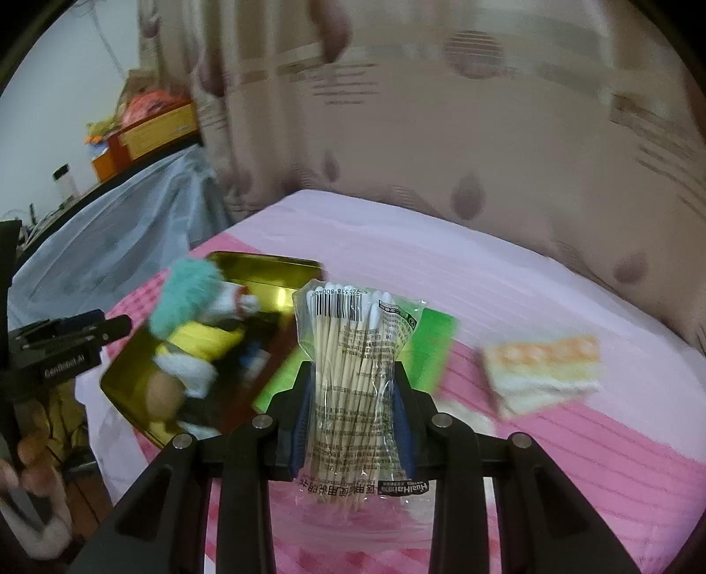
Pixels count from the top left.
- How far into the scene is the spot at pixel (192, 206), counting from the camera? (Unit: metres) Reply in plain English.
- From the viewpoint of this photo, the spot at pixel (192, 206) is 0.709 metres away.
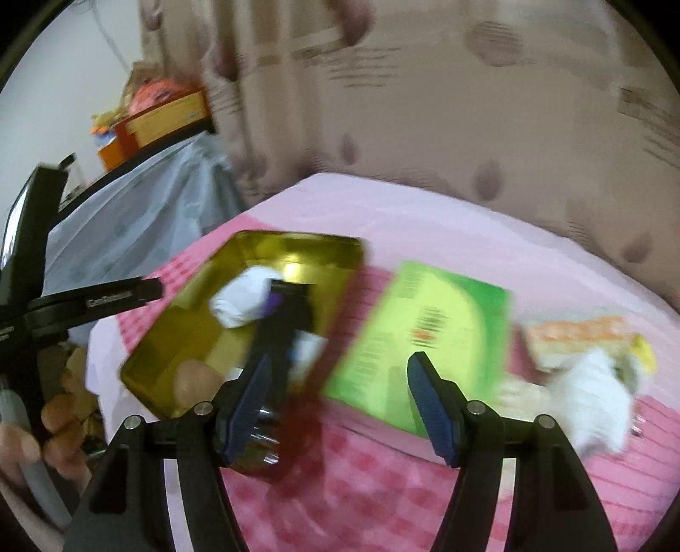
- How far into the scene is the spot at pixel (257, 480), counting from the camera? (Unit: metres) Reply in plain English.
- From the viewpoint of this photo, the spot at pixel (257, 480) is 0.150 metres away.
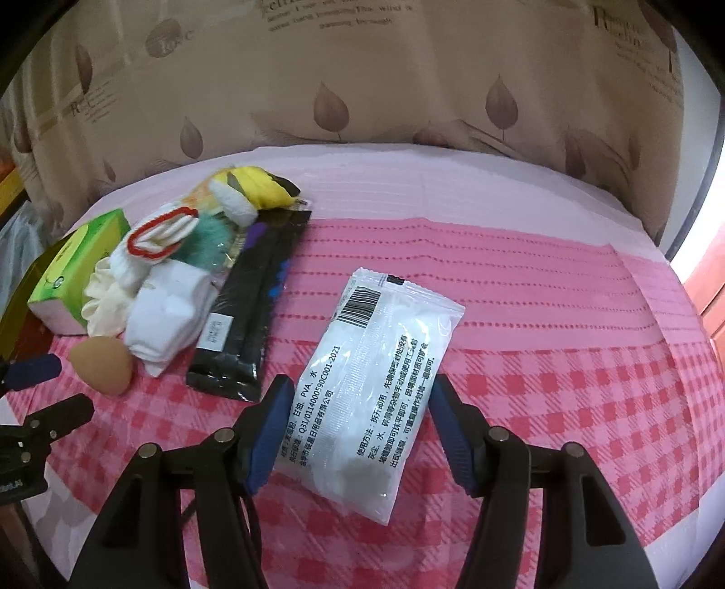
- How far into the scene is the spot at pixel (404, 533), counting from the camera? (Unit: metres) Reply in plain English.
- From the viewpoint of this photo, the spot at pixel (404, 533) is 0.096 metres away.
